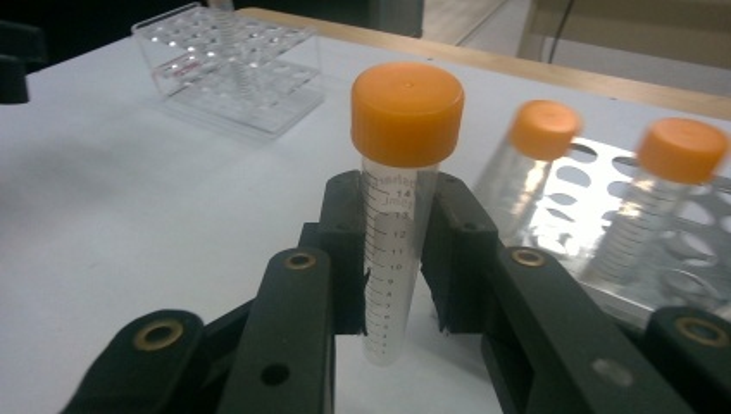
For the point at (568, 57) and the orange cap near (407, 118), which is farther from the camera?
the point at (568, 57)

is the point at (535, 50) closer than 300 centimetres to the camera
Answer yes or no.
yes

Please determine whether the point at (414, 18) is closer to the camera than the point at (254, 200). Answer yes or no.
no

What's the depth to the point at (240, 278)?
~23.2 centimetres

